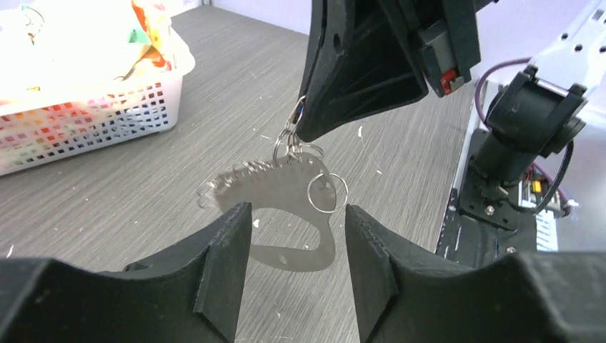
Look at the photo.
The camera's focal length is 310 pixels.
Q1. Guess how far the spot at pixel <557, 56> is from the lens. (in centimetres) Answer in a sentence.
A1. I'd estimate 31.4 centimetres.

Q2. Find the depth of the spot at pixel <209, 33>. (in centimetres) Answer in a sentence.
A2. That's 68.9 centimetres.

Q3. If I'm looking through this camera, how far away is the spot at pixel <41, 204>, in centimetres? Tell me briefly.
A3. Close to 34.0 centimetres.

